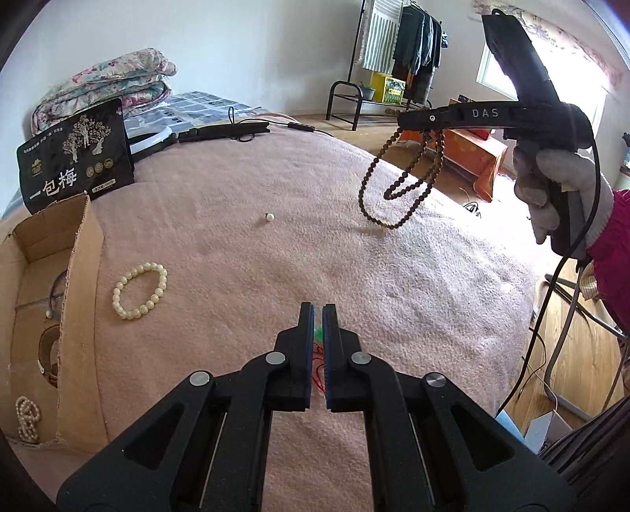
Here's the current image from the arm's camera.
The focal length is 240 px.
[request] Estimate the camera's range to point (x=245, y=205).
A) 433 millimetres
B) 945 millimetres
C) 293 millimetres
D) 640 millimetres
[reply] C) 293 millimetres
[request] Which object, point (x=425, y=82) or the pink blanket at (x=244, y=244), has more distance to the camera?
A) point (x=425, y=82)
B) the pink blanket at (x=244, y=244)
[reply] A) point (x=425, y=82)
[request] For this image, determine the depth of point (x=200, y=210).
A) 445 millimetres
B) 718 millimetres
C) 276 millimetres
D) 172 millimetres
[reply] C) 276 millimetres
